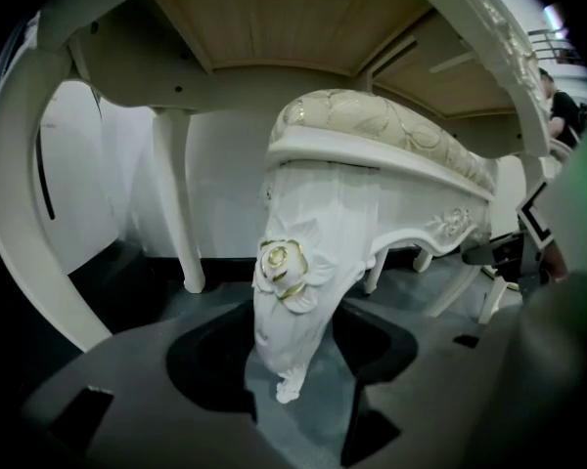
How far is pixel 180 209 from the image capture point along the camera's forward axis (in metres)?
0.324

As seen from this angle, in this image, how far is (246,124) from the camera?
1.045ft

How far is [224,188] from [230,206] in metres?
0.057

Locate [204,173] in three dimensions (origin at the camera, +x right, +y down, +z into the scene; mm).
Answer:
(-249, -172, 359)

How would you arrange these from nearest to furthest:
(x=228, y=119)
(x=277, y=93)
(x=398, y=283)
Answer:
(x=277, y=93), (x=228, y=119), (x=398, y=283)

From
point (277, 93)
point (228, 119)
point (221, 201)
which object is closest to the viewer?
point (277, 93)

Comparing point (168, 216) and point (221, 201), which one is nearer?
point (168, 216)

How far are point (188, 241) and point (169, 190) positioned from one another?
15.0 cm

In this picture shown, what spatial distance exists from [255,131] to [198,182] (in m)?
0.217

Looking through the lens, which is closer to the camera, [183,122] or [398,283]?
[183,122]

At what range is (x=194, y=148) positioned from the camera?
322 millimetres

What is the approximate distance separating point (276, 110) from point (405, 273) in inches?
30.83

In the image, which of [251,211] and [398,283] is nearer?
[251,211]

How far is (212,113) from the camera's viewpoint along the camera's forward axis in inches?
11.21

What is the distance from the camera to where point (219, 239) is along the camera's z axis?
17.64 inches

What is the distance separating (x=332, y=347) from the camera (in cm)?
31.7

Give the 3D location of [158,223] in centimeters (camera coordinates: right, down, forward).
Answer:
(-46.2, -3.5, 39.6)

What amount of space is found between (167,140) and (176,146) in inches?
1.09

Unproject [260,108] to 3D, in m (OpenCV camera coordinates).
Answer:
(-0.081, -0.315, 0.296)

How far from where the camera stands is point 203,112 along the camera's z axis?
0.268m

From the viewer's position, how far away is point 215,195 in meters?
0.391

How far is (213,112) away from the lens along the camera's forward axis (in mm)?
282

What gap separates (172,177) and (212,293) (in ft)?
1.237
